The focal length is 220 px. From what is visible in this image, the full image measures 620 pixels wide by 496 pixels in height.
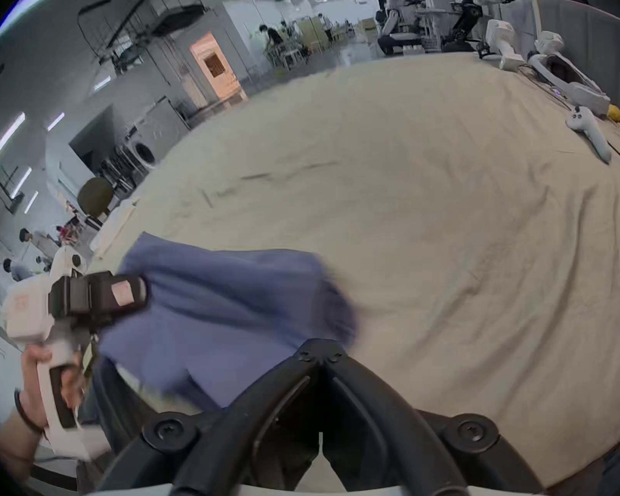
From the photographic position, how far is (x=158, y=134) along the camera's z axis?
6.296 feet

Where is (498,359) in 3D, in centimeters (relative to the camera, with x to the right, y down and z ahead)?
(13.1, 8.0, 10.2)

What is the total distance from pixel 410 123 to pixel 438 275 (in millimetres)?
257

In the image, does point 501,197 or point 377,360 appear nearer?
point 377,360

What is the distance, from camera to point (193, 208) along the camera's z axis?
0.39 metres

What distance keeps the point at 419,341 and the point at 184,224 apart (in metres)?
0.41

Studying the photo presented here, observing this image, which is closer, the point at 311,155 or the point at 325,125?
the point at 311,155

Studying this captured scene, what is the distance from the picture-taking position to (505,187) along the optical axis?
0.16 metres

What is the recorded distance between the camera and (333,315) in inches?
6.64

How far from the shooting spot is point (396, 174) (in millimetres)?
233

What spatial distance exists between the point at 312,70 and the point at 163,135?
3.25 m

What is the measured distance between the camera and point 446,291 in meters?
0.15

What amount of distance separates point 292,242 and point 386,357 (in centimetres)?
14.9

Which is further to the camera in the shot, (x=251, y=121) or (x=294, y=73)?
(x=294, y=73)

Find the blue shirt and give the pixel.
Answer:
(225, 310)

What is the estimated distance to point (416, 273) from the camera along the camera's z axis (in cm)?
16.5

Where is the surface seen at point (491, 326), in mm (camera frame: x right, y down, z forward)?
(131, 59, 116)

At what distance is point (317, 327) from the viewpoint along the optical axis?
0.16 metres
